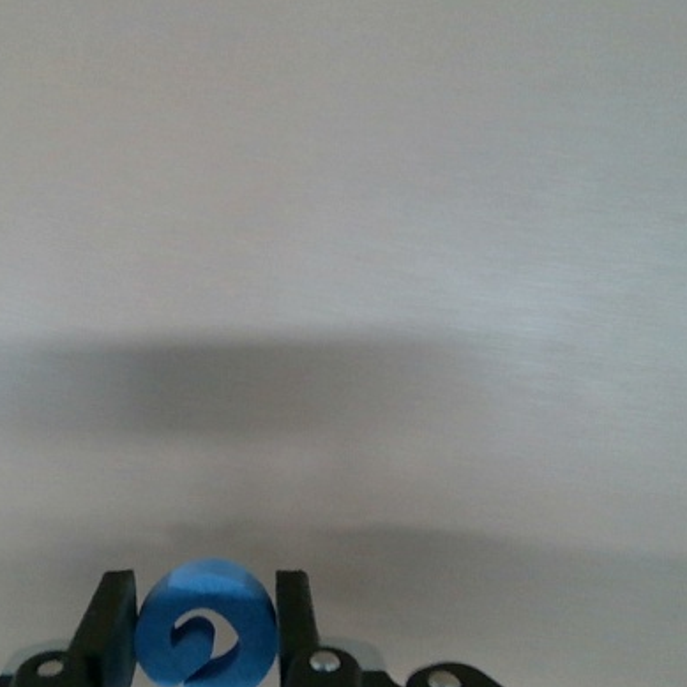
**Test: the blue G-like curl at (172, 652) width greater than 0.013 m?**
Yes.

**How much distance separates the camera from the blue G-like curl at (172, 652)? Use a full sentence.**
The camera sees the blue G-like curl at (172, 652) at a depth of 0.141 m.

